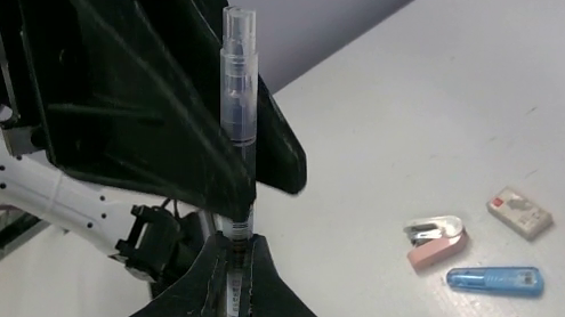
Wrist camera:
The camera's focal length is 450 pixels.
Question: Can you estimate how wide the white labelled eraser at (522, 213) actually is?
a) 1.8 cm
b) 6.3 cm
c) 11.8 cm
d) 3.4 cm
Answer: d

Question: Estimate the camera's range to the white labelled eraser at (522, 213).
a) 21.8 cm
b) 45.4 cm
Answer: b

